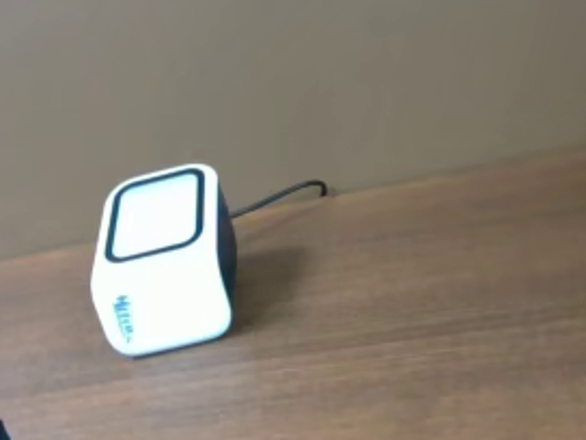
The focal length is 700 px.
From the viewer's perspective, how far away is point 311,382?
41.2cm

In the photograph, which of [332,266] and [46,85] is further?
[46,85]

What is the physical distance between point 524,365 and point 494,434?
52 millimetres

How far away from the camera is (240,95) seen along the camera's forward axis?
61.6 cm

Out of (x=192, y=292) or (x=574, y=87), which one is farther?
(x=574, y=87)

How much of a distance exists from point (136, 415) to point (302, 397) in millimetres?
106

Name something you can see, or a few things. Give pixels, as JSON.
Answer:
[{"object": "thin dark cable", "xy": [268, 201]}]

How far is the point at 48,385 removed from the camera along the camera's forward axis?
49.5cm

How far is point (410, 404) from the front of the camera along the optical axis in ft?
1.224

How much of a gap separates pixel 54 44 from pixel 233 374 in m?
0.349

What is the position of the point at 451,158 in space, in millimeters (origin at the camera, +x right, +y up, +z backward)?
(142, 55, -612)

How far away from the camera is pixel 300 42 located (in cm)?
58.5

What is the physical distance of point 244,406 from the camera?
413mm

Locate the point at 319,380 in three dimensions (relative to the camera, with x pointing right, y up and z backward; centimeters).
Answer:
(1.7, -9.4, -41.2)

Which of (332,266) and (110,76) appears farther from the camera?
(110,76)

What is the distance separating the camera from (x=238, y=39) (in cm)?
59.3

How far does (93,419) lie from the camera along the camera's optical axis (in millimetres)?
444

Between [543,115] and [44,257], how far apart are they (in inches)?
19.25
